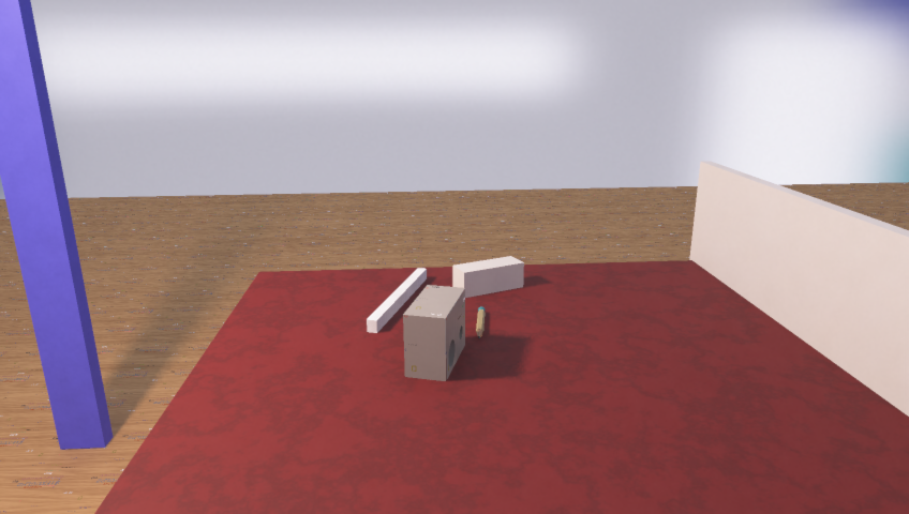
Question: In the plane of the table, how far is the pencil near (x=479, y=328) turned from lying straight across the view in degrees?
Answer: 86

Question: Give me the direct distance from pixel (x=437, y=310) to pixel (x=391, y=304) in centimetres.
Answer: 20.4

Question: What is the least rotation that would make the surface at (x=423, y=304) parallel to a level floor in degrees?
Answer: 0

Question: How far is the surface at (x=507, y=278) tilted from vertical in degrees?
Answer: 0

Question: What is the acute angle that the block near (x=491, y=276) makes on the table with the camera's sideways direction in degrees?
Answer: 27

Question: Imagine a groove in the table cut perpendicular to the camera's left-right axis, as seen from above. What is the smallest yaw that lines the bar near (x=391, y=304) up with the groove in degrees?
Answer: 15

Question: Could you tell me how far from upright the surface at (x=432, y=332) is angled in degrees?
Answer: 0

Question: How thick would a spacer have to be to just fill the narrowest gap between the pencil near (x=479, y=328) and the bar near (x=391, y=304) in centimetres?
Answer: 12.4

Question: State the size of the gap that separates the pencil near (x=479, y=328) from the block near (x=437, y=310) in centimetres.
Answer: 2.0

